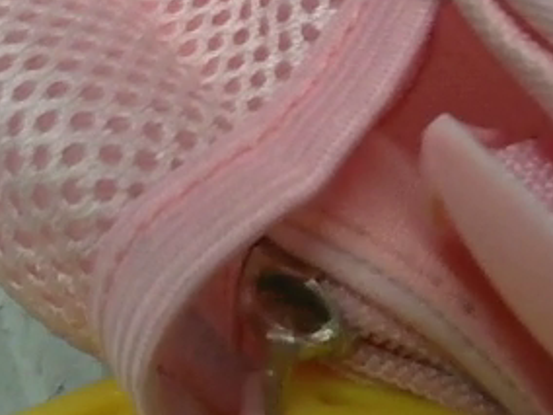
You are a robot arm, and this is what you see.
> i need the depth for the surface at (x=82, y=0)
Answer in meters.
0.079 meters.
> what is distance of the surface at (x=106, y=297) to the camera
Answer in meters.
0.070 meters.
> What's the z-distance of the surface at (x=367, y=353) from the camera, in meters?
0.085 meters.
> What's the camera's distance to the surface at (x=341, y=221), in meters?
0.077 meters.
